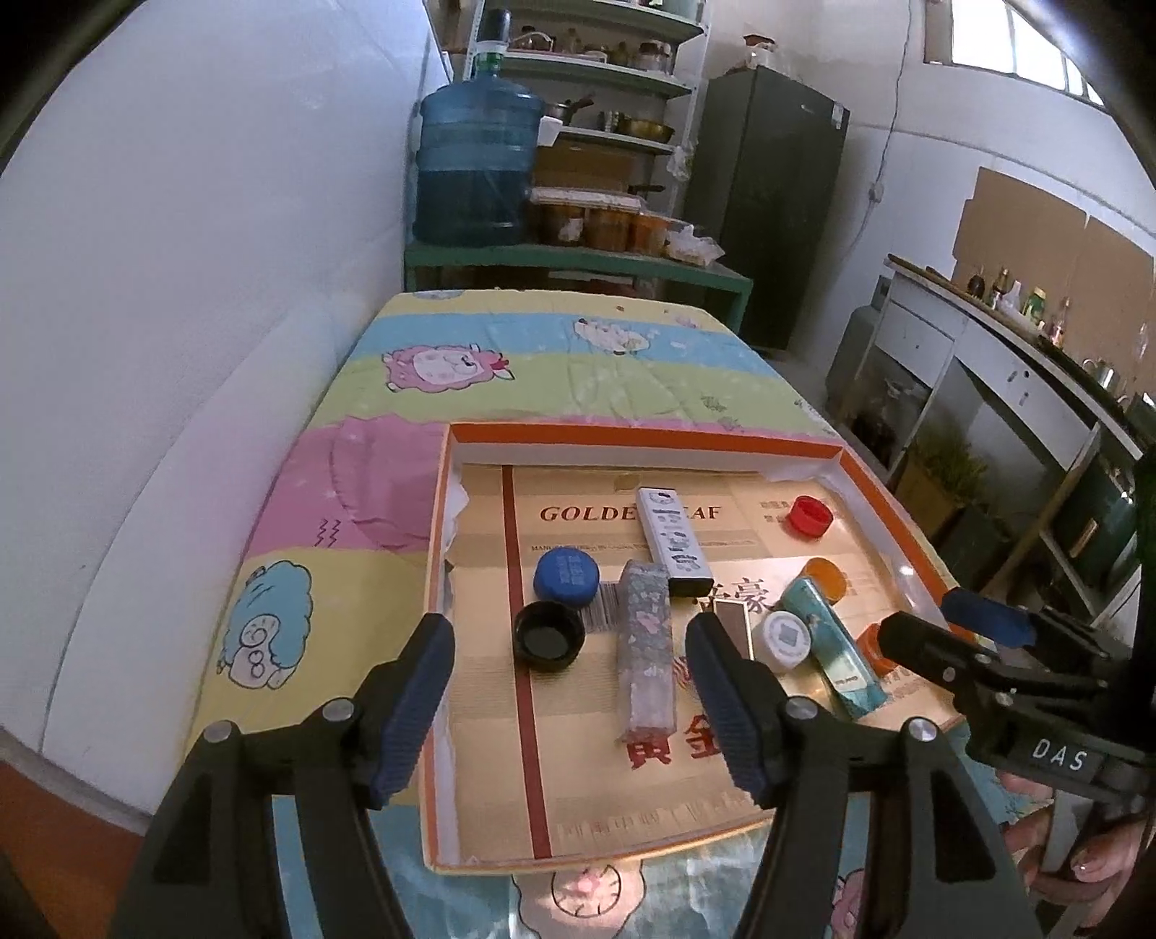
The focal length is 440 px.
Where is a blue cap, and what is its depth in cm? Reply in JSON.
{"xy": [568, 572], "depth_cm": 19.7}
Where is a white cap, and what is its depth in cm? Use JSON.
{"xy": [780, 637], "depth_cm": 18.9}
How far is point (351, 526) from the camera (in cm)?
22.5
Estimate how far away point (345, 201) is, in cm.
35.1
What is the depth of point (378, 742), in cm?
6.5
